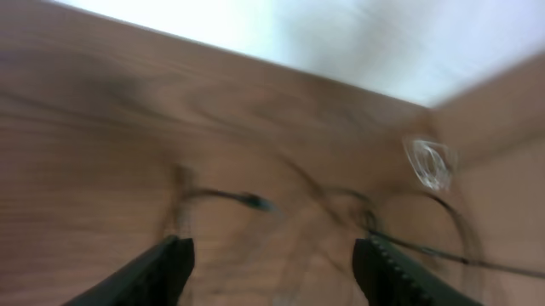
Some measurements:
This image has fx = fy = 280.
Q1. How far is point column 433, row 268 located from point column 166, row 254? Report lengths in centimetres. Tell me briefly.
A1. The distance separating point column 433, row 268 and point column 166, row 254 is roughly 63.1 cm.

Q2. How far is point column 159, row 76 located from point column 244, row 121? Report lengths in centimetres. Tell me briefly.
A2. The distance separating point column 159, row 76 and point column 244, row 121 is roughly 12.6 cm.

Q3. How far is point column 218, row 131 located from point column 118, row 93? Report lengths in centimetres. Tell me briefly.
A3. The distance separating point column 218, row 131 and point column 118, row 93 is roughly 12.3 cm.

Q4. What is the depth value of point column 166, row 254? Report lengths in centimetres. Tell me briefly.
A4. The range from the camera to point column 166, row 254 is 8.2 cm.

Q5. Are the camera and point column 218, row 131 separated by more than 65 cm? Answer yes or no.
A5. no

